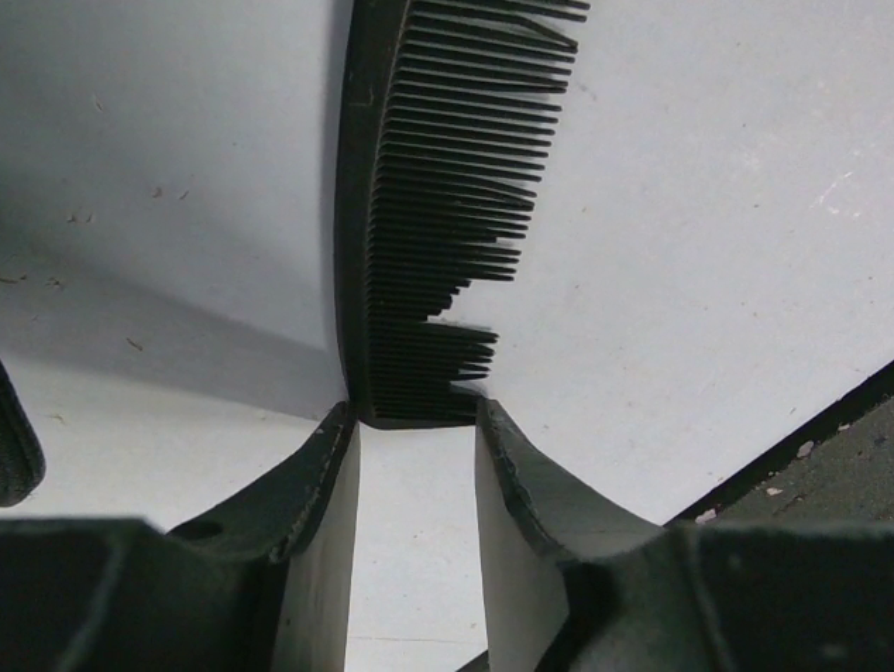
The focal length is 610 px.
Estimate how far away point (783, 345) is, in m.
0.14
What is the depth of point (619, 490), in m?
0.18
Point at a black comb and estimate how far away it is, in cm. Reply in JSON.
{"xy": [460, 58], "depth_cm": 9.7}
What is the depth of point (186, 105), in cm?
10.1
